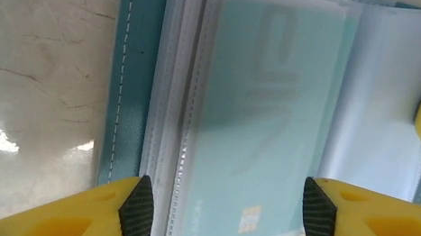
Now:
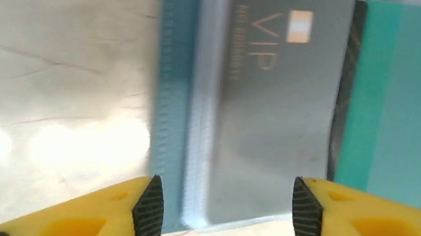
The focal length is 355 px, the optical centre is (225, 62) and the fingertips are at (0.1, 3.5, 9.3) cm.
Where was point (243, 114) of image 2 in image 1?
[222, 135]
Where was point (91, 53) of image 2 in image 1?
[25, 54]
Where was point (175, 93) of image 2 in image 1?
[129, 107]
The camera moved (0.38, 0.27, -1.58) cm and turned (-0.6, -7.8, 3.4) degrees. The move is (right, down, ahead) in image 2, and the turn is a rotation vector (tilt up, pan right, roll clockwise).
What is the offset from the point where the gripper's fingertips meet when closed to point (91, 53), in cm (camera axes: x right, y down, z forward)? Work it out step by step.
Same point in image 1: (25, 54)
Lens distortion: small
Corrected for the turn = (25, 54) rotated by (0.6, 7.8, -3.4) degrees = (84, 61)
Parallax in y = 61 − 53 = 8 px, too small to triangulate
Depth ≈ 11.8 cm
Right of the camera = (x − centre x) × depth ÷ focal length = (91 − 225) × 11.8 ÷ 355 = -4.5 cm
Down from the camera = (y − centre y) × depth ÷ focal length = (53 − 62) × 11.8 ÷ 355 = -0.3 cm
Offset = (right, down, depth) − fingertips = (-4.5, -0.3, 11.8) − (0.1, 3.5, 9.3) = (-4.6, -3.8, 2.5) cm
Between the fingers? no
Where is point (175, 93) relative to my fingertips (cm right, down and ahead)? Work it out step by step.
Same point in image 1: (129, 107)
Lens distortion: small
Corrected for the turn = (129, 107) rotated by (0.6, 7.8, -3.4) degrees = (182, 106)
Parallax in y = 106 − 93 = 13 px
Pixels from centre = 106 − 62 = 44 px
Depth = (focal length × move down − pixels from centre × move ahead) ÷ parallax = (355 × 0.27 − 44 × (-1.58)) ÷ 13 = (95.85 − (-69.52)) ÷ 13 = 165.37 ÷ 13 = 12.7 cm
Right of the camera = (x − centre x) × depth ÷ focal length = (175 − 225) × 12.7 ÷ 355 = -1.8 cm
Down from the camera = (y − centre y) × depth ÷ focal length = (93 − 62) × 12.7 ÷ 355 = 1.1 cm
Offset = (right, down, depth) − fingertips = (-1.8, 1.1, 12.7) − (0.1, 3.5, 9.3) = (-1.9, -2.4, 3.4) cm
Between the fingers? no
